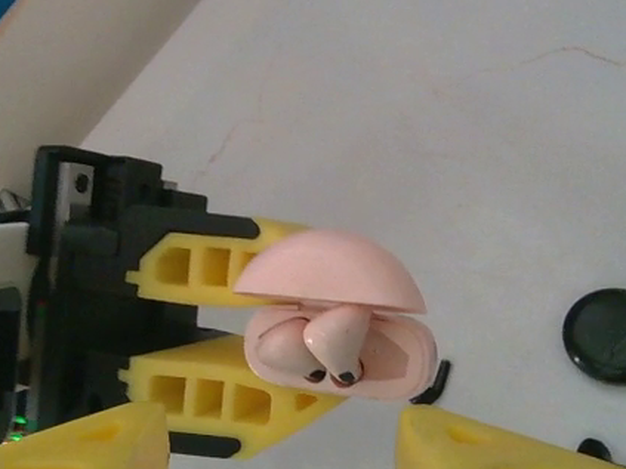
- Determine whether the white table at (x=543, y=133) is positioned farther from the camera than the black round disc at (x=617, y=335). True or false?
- true
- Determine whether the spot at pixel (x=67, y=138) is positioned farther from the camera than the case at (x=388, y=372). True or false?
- true
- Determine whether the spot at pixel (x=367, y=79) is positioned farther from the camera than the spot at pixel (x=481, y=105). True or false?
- true
